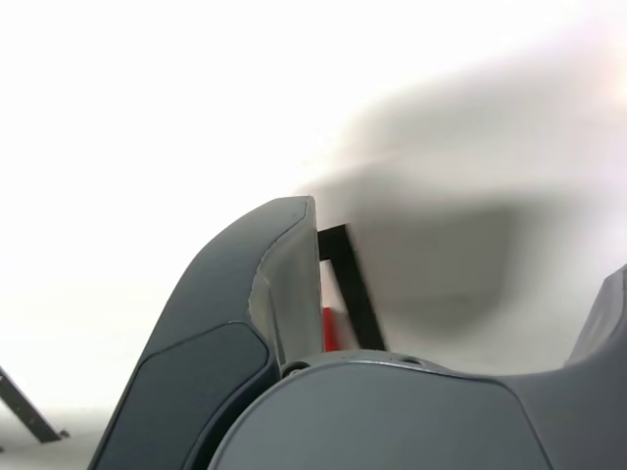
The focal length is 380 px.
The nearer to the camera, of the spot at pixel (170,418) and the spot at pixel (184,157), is the spot at pixel (170,418).
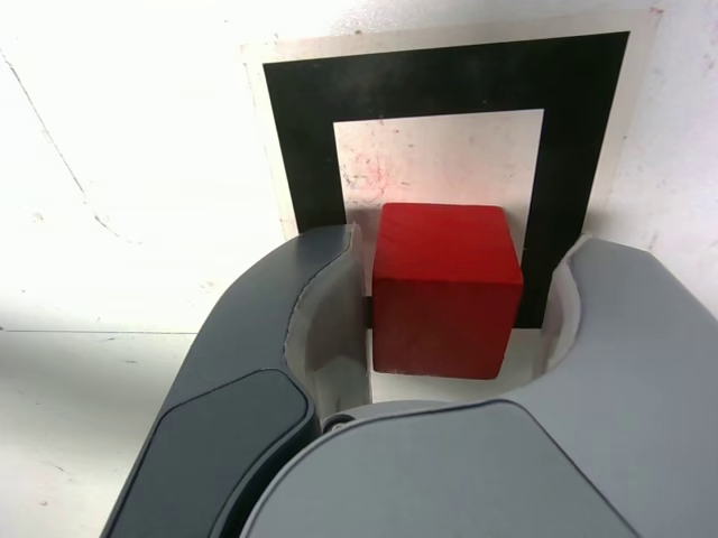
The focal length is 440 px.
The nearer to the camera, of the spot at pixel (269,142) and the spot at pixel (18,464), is the spot at pixel (269,142).
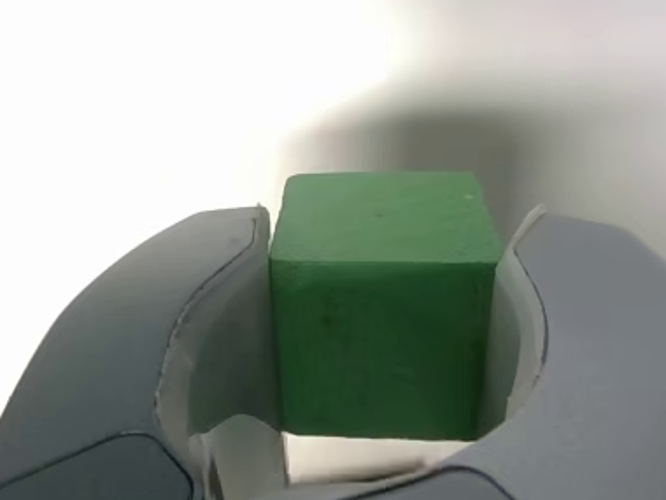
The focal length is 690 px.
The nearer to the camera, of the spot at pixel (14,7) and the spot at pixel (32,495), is the spot at pixel (32,495).
